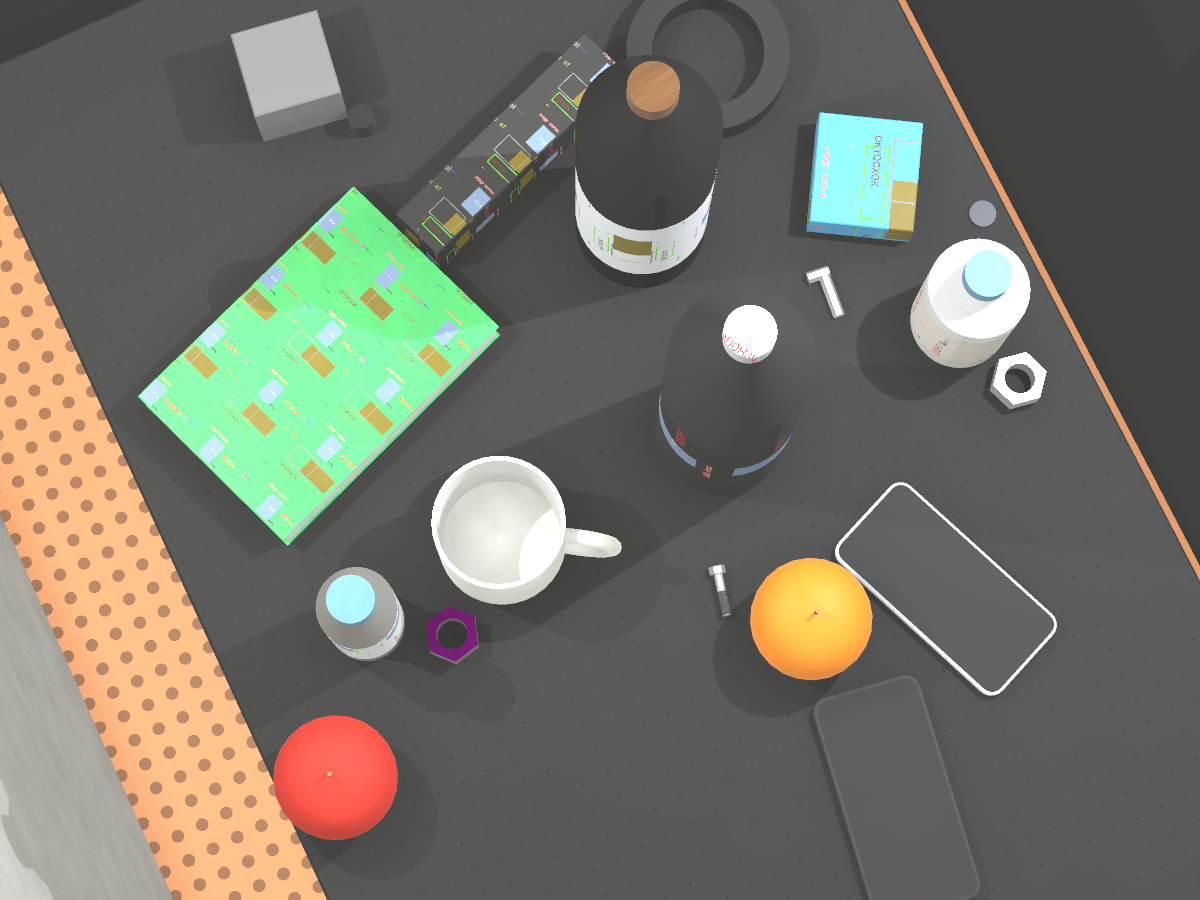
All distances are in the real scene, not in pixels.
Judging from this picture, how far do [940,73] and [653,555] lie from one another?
1.052m

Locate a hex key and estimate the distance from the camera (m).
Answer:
(827, 289), 1.840 m

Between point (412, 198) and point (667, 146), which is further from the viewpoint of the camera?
point (412, 198)

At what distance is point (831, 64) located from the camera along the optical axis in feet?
6.149

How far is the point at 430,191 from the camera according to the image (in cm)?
180.8

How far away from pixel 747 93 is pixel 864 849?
509 mm

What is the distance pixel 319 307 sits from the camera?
71.43 inches

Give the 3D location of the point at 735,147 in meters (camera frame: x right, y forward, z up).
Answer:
(0.092, 1.864, 0.206)

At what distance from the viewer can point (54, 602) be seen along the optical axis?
262.2 centimetres

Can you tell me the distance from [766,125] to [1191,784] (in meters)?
0.524

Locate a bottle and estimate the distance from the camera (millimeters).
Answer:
(645, 169), 1598 millimeters

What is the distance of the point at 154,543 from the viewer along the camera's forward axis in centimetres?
263.3

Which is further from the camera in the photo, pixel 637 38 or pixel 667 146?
pixel 637 38

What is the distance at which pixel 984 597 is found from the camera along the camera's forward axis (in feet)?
5.920

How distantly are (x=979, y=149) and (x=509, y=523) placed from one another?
3.450 feet

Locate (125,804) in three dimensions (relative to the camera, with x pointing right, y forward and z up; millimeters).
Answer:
(-443, 2555, -331)

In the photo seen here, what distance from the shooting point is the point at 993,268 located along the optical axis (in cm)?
171.2

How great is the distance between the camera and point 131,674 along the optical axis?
2.611 metres

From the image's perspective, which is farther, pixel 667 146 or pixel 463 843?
pixel 463 843
